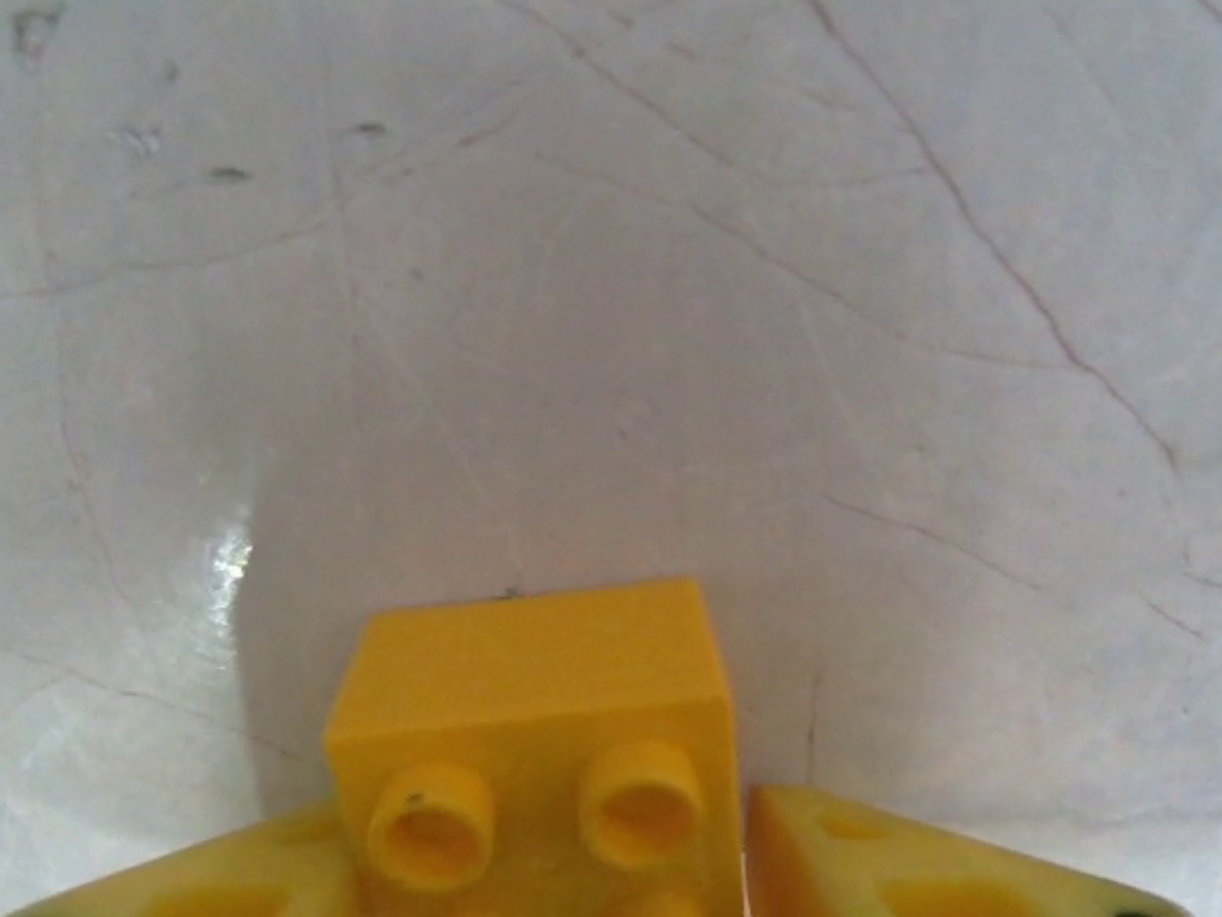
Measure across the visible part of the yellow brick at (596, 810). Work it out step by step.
Real size: about 3.1 cm
Edge pixels: (348, 827), (736, 802)
Size in pixels = sqrt((736 - 348)^2 + (827 - 802)^2) = 389 px
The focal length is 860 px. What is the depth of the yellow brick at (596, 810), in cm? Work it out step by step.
Distance from the camera = focal length * real size / size in pixels = 860 * 3.1 / 389 = 6.9 cm
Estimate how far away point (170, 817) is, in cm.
9.3
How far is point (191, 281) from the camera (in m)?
0.072
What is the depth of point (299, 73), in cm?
6.6
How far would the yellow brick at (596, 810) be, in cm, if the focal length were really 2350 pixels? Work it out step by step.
Distance from the camera = focal length * real size / size in pixels = 2350 * 3.1 / 389 = 18.7 cm
